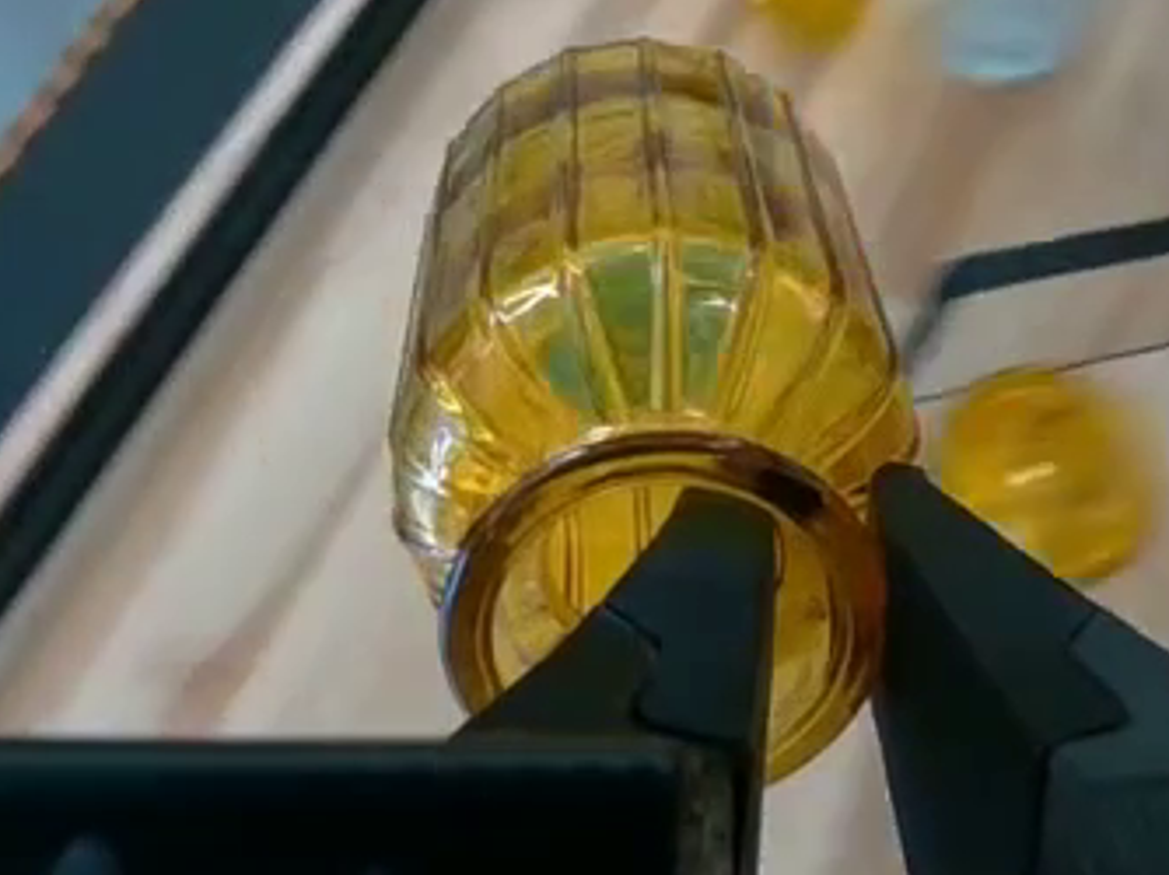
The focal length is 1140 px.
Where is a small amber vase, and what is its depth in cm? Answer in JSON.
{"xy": [652, 351], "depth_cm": 10.1}
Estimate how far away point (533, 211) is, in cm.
11.1
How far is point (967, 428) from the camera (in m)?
0.353
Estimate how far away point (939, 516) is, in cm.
9.2
